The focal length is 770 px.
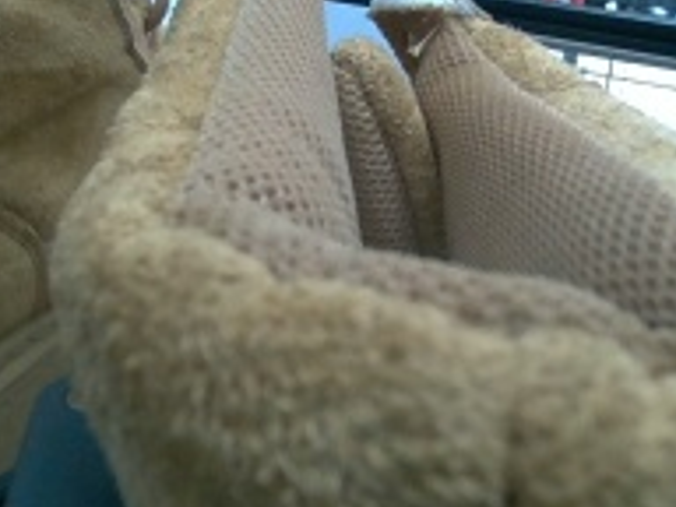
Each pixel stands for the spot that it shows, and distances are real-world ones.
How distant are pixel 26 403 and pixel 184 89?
140 millimetres

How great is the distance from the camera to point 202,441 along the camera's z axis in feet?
0.18

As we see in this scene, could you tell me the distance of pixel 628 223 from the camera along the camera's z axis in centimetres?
6.5

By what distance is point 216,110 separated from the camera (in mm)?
72

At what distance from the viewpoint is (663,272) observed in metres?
0.06

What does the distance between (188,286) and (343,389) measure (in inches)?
0.56

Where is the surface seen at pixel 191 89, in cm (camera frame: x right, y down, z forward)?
(-1.4, -1.6, 7.5)

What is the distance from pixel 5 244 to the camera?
0.547 ft

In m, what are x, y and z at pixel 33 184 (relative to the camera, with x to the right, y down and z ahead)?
(-0.066, -0.015, 0.166)

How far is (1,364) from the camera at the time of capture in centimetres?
18.4

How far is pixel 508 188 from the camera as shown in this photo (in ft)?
0.26

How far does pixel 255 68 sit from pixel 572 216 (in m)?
0.03

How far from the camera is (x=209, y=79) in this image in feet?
0.25

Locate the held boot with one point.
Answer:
[473, 378]
